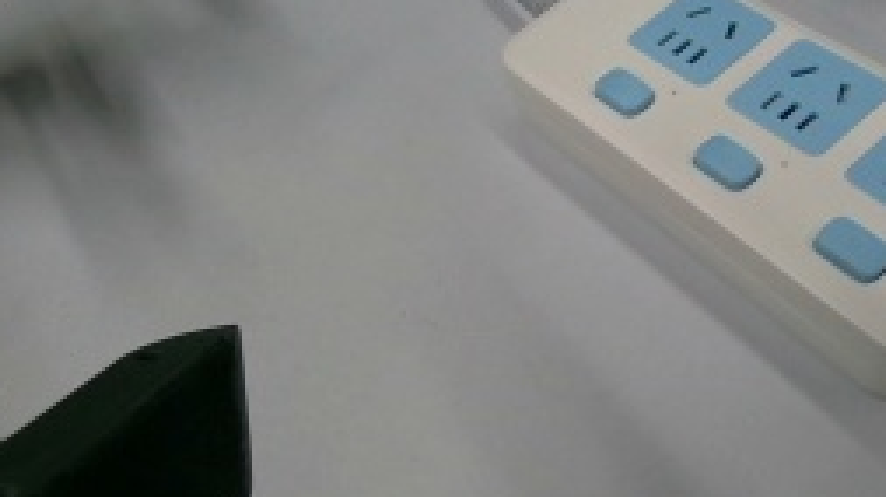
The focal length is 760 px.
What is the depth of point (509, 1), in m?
0.311
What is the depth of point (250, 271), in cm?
26.9
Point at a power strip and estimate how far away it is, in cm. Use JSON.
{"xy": [796, 159], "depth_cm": 20.6}
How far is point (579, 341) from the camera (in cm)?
22.6
